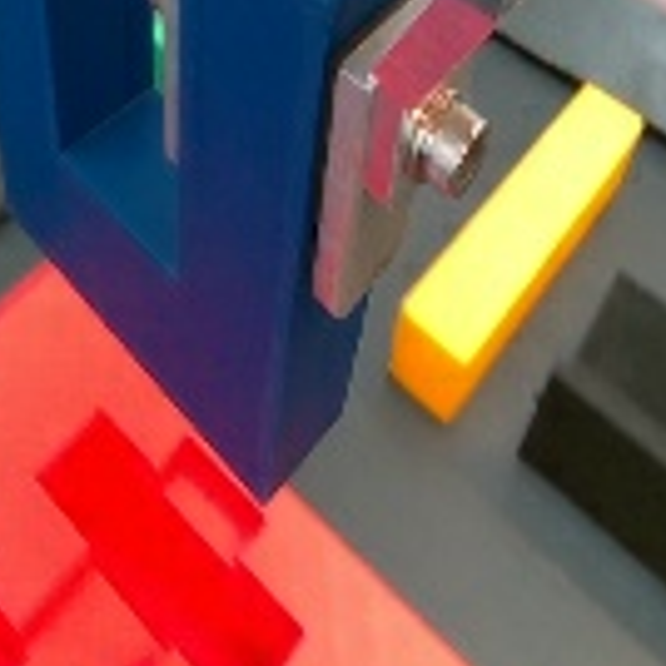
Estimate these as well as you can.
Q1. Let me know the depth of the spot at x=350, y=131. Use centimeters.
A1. 12 centimeters

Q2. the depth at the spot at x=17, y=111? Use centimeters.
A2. 19 centimeters

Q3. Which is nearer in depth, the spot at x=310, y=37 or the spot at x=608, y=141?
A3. the spot at x=310, y=37

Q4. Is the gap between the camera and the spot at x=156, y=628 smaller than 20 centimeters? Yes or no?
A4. no

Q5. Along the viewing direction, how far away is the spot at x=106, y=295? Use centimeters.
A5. 19 centimeters

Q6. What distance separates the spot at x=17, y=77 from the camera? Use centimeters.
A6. 18 centimeters

